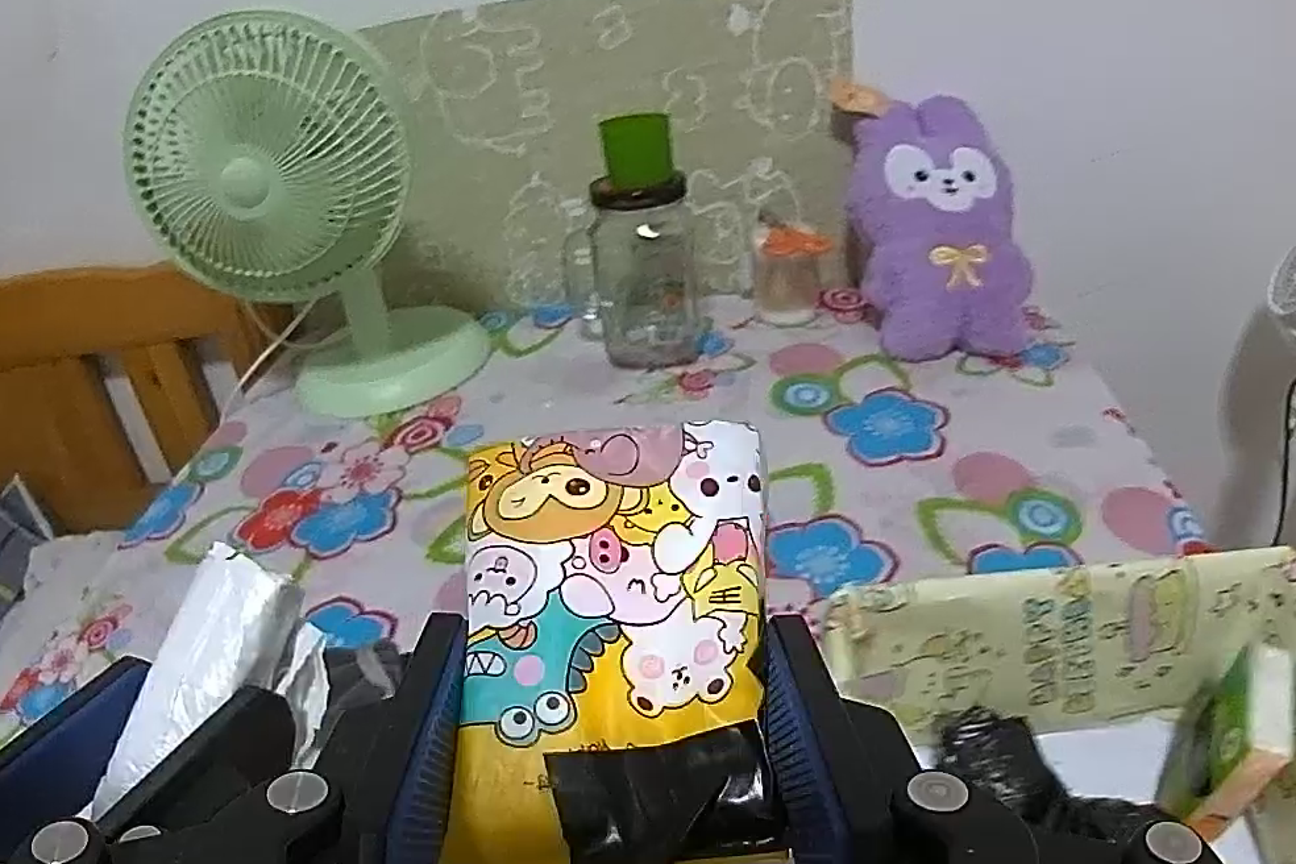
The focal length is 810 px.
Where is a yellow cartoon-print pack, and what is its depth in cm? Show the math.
Location: (595, 573)
Endpoints: (466, 585), (761, 585)
Size in pixels = 761 - 466 = 295 px
True size ~ 4.3 cm
Distance = focal length * true size / size in pixels = 810 * 4.3 / 295 = 11.8 cm
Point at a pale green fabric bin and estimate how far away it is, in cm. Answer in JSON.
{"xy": [1093, 644], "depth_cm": 25.3}
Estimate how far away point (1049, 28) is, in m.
0.56
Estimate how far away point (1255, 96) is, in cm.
54.3
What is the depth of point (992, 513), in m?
0.42
